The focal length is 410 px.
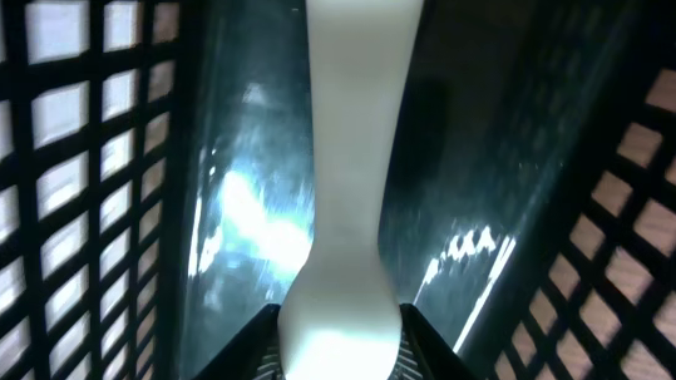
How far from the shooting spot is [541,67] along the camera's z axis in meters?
0.11

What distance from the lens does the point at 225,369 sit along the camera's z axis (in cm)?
6.7

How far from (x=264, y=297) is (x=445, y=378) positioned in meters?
0.09

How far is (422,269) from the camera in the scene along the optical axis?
0.451 feet

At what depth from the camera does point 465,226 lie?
0.13 metres

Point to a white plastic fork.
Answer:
(346,188)

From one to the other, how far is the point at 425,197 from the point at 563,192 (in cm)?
4.2

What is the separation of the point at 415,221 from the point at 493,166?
0.03 metres

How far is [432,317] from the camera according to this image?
145 millimetres

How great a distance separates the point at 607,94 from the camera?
0.11 m

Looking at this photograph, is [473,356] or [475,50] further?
[473,356]

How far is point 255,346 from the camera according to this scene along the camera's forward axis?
76mm

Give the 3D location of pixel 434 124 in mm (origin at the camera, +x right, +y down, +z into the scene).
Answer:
(28, -19, 118)

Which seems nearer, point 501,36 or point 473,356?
point 501,36

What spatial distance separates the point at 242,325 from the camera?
150 millimetres

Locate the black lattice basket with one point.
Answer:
(52,188)

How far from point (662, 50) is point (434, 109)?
6.1cm

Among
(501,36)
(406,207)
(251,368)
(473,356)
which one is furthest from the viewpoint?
(473,356)

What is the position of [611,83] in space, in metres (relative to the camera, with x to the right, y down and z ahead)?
(0.075, -0.029, 0.111)
